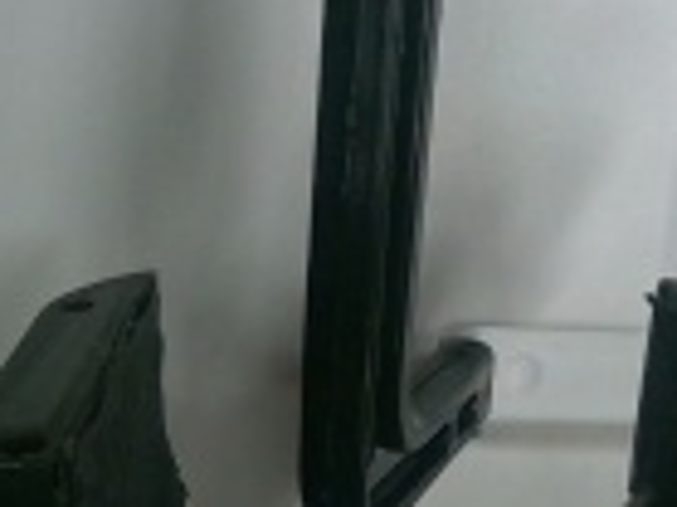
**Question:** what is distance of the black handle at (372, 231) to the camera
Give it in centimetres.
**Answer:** 9.2cm.

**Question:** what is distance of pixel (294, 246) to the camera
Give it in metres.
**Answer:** 0.134m.

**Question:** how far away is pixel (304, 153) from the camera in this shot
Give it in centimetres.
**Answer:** 13.3cm.

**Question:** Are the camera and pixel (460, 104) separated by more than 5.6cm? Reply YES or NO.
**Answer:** YES.

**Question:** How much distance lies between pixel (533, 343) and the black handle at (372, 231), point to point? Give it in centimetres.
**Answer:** 5.4cm.

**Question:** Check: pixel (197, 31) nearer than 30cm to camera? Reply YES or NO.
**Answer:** YES.

